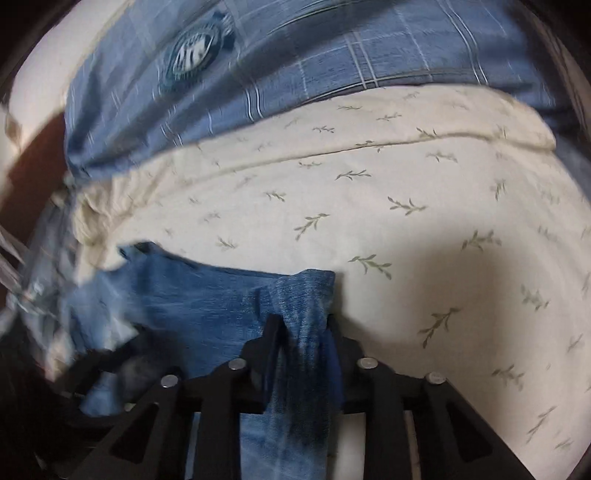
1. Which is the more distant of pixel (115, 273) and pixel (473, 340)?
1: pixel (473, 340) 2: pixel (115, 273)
2
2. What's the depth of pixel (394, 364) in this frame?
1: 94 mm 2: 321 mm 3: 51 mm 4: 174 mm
1
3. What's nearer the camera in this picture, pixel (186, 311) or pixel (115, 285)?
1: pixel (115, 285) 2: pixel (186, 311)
2
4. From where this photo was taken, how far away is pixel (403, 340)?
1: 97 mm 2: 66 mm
1
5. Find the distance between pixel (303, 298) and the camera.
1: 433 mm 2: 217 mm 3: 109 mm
3
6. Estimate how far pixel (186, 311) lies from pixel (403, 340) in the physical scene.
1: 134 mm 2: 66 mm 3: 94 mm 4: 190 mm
1
